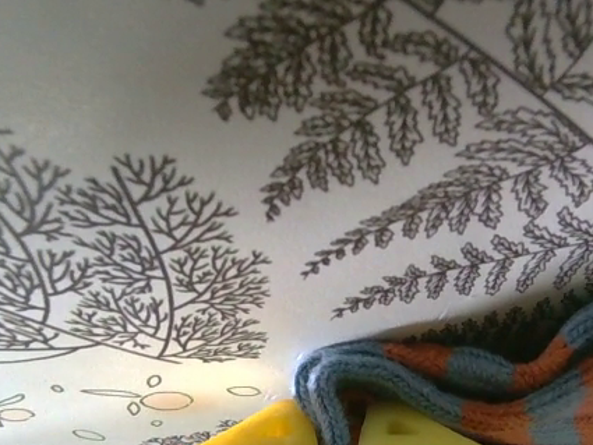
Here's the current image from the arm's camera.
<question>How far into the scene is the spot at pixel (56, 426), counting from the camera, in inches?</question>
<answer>Depth: 4.1 in.</answer>
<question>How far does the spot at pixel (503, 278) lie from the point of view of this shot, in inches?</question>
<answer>Around 2.9 in.</answer>
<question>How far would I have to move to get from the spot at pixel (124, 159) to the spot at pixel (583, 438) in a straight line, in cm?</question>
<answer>The distance is about 9.1 cm.</answer>
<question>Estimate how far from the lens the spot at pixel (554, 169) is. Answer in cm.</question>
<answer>Roughly 5.7 cm.</answer>
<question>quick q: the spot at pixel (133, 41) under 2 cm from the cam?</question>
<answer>Nope.</answer>
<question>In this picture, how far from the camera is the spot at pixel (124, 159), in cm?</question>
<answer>5.1 cm, roughly.</answer>
